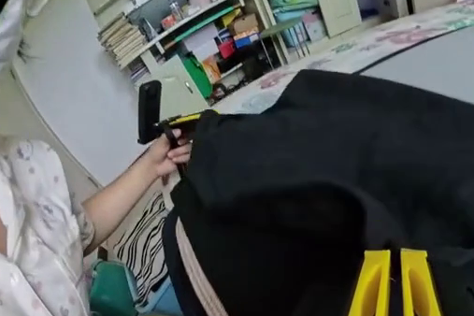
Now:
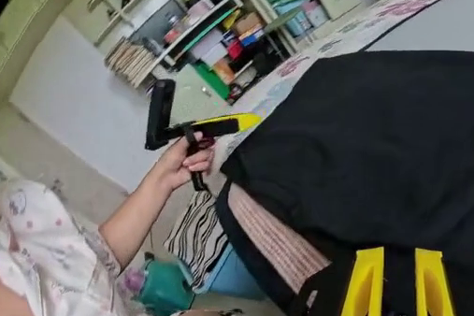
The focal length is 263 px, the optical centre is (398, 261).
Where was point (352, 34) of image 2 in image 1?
[345, 55]
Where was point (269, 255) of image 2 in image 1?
[207, 307]
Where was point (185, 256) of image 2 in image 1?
[133, 267]
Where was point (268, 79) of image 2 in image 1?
[252, 87]
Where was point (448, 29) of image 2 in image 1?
[448, 68]
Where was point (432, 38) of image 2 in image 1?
[429, 75]
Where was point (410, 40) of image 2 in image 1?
[405, 74]
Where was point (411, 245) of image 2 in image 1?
out of view
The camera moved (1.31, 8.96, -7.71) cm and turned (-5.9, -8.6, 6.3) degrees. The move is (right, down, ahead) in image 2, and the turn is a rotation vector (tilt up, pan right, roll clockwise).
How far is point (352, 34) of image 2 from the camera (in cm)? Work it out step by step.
Match in image 1: (345, 55)
Lens distortion: too large to triangulate
Estimated depth: about 95.7 cm
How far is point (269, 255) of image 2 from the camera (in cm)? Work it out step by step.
Match in image 1: (207, 307)
Lens distortion: too large to triangulate
Estimated depth: about 54.0 cm
